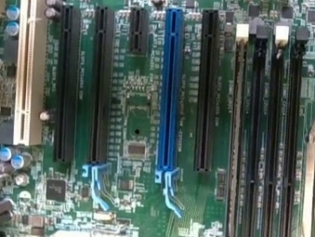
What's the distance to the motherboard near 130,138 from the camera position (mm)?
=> 218 millimetres
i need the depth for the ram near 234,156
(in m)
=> 0.204 metres
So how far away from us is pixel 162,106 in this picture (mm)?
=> 207 millimetres
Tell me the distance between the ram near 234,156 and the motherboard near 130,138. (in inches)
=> 2.4 inches
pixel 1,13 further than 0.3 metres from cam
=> no
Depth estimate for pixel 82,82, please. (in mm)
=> 223 millimetres
